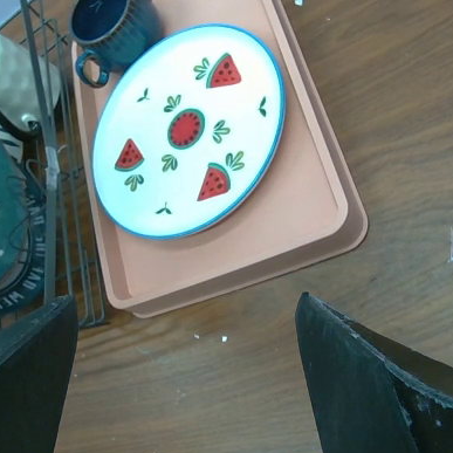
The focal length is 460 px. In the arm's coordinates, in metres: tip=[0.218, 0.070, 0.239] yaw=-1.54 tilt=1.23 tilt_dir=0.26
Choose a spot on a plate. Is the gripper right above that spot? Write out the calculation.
Plate: at (189, 129)
Spot straight below the gripper: (361, 349)
Gap right in the image ≈ -0.125 m
Gap up in the image ≈ 0.202 m
Image right, in the arm's axes = (cos(yaw), sin(yaw)) = (cos(-1.54), sin(-1.54)) = (0.031, -1.000)
Image up, in the arm's axes = (-sin(yaw), cos(yaw)) = (1.000, 0.031)
Move = gap right * image right + gap up * image up = -0.125 * (0.031, -1.000) + 0.202 * (1.000, 0.031) = (0.198, 0.131) m
Goal = tip + move = (0.218, 0.070) + (0.198, 0.131) = (0.416, 0.201) m
Length of the move = sqrt(0.198^2 + 0.131^2) = 0.237 m
Lined up (within 0.02 m)? 0.237 >= 0.02, so no
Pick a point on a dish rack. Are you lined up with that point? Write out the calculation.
Dish rack: at (71, 263)
Spot straight below the gripper: (361, 349)
Gap right in the image ≈ -0.297 m
Gap up in the image ≈ 0.105 m
Image right, in the arm's axes = (cos(yaw), sin(yaw)) = (cos(-1.54), sin(-1.54)) = (0.031, -1.000)
Image up, in the arm's axes = (-sin(yaw), cos(yaw)) = (1.000, 0.031)
Move = gap right * image right + gap up * image up = -0.297 * (0.031, -1.000) + 0.105 * (1.000, 0.031) = (0.096, 0.300) m
Goal = tip + move = (0.218, 0.070) + (0.096, 0.300) = (0.314, 0.370) m
Length of the move = sqrt(0.096^2 + 0.300^2) = 0.315 m
Lined up (within 0.02 m)? 0.315 >= 0.02, so no
